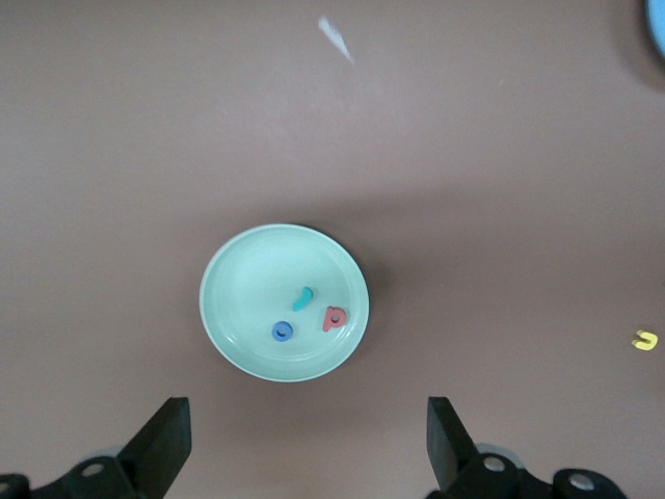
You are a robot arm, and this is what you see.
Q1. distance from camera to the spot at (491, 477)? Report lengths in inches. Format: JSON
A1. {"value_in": 3.9}

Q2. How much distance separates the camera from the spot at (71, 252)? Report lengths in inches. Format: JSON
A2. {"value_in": 19.0}

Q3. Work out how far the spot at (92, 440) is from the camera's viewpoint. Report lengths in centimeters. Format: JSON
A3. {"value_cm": 54.6}

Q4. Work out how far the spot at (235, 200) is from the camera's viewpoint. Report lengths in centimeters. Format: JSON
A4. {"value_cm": 46.8}

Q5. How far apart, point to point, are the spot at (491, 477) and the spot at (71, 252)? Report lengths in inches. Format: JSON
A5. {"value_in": 20.8}

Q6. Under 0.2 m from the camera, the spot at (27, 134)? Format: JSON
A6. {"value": false}

